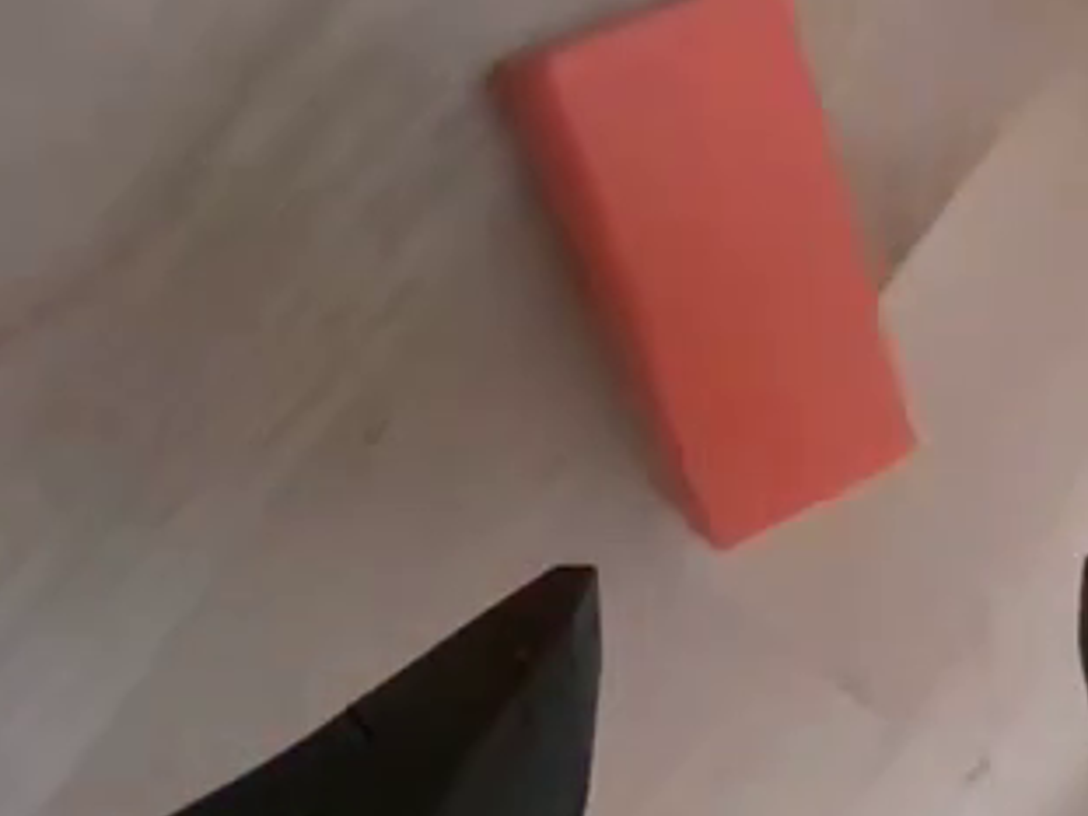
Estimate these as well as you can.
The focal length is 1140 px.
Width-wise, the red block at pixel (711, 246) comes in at 3.1cm.
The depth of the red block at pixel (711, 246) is 12.1cm.
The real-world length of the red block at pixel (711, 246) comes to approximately 5.8cm.
